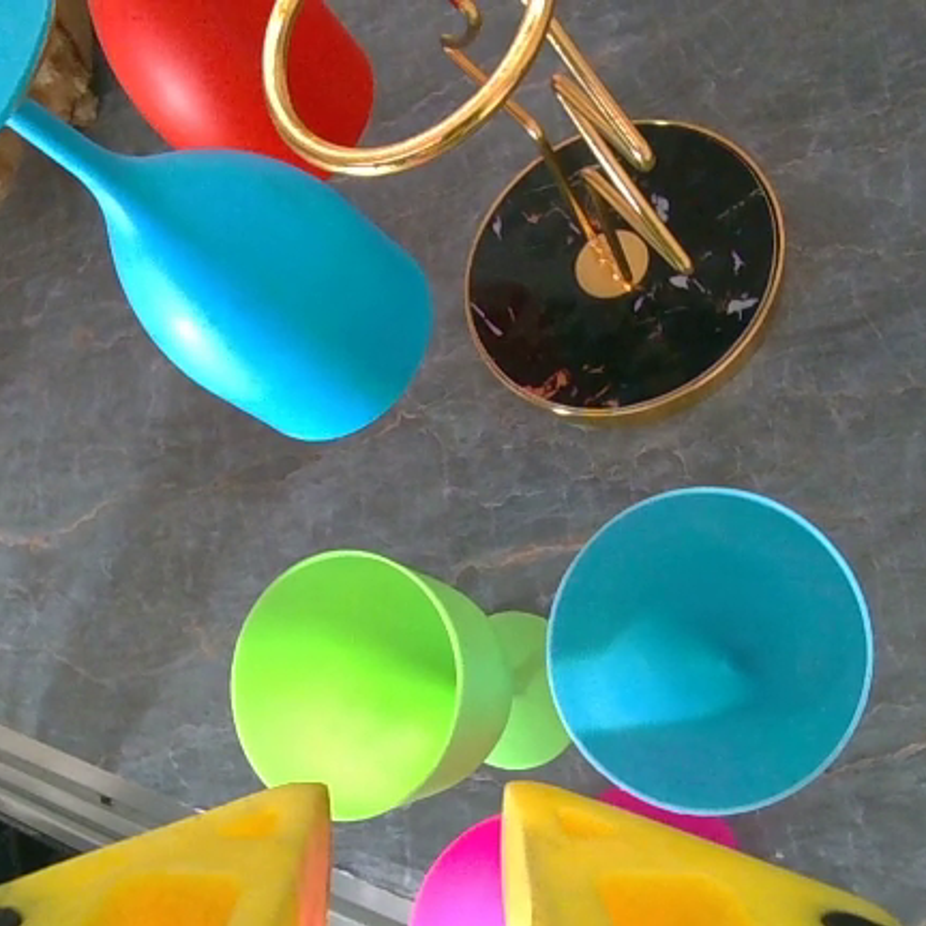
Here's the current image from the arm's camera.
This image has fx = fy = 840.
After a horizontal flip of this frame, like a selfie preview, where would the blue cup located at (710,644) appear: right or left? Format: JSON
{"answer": "left"}
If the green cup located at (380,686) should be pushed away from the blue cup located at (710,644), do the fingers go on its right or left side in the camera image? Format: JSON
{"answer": "right"}
